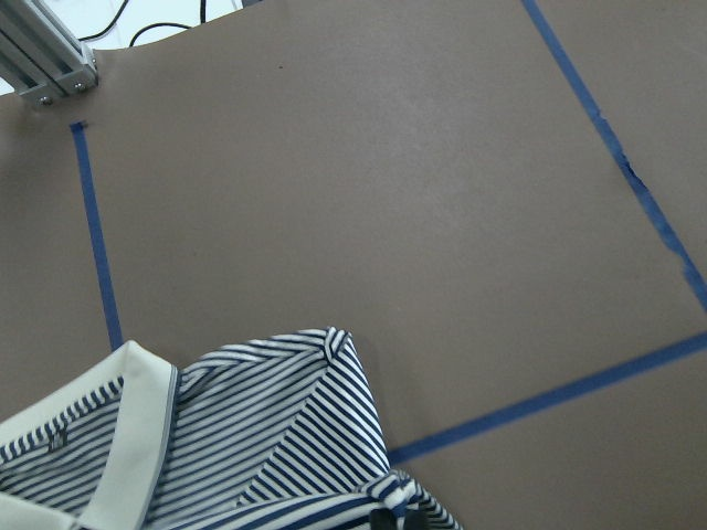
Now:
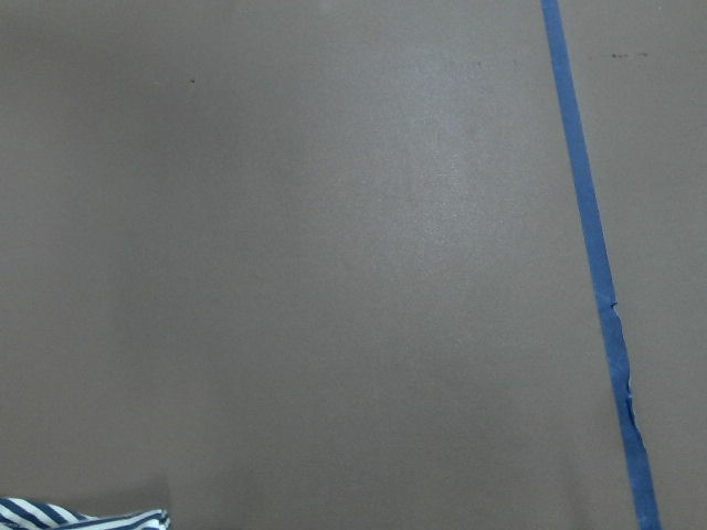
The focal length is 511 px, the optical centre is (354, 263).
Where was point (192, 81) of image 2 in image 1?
[278, 66]
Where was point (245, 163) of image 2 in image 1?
[333, 105]
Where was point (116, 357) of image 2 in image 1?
[298, 240]
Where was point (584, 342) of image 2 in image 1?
[588, 140]
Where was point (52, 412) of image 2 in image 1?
[271, 283]
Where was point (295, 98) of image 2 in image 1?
[350, 56]
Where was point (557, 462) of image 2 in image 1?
[594, 211]
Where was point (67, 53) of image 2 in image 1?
[187, 75]
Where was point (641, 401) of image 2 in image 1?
[634, 161]
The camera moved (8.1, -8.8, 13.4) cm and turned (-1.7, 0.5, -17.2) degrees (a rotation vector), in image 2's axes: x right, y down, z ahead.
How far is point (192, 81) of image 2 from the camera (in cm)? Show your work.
Same point in image 1: (278, 66)
Lens distortion: small
Corrected for the turn = (278, 66) rotated by (1.7, -0.5, 17.2) degrees = (337, 34)
Parallax in x = 337 − 192 = 145 px
Pixels from centre = 337 − 354 = -17 px
Depth = (focal length × move right − pixels from centre × move ahead) / parallax = (511 × 8.1 − (-17) × 13.4) / 145 = (4139.1 − (-227.8)) / 145 = 4366.9 / 145 = 30.1 cm
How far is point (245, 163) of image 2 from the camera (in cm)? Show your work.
Same point in image 1: (333, 105)
Lens distortion: small
Corrected for the turn = (333, 105) rotated by (1.7, -0.5, 17.2) degrees = (379, 89)
Parallax in x = 379 − 245 = 134 px
Pixels from centre = 379 − 354 = 25 px
Depth = (focal length × move right − pixels from centre × move ahead) / parallax = (511 × 8.1 − 25 × 13.4) / 134 = (4139.1 − 335) / 134 = 3804.1 / 134 = 28.4 cm
